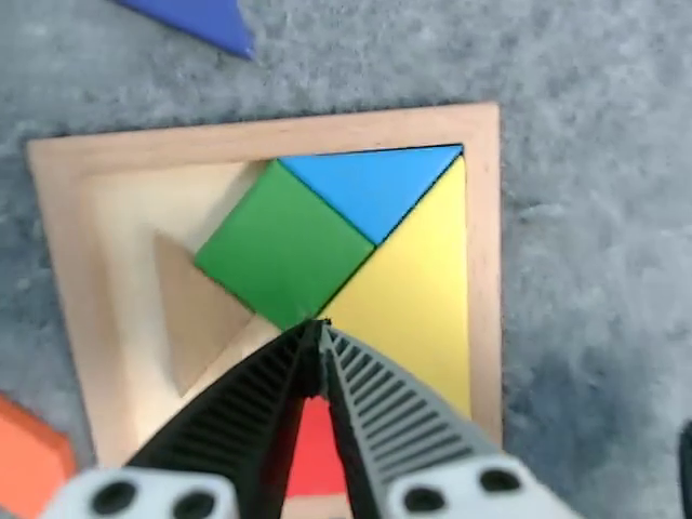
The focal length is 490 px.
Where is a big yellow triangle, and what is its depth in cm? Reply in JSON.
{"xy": [404, 303], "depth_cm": 13.5}
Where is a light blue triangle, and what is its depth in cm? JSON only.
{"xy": [371, 188], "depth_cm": 12.8}
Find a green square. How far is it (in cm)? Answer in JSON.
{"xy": [282, 253], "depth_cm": 13.1}
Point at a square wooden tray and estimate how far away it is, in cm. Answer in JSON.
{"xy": [109, 188], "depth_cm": 13.2}
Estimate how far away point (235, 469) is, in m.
0.080
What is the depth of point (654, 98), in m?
0.134
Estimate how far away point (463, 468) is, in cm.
7.6
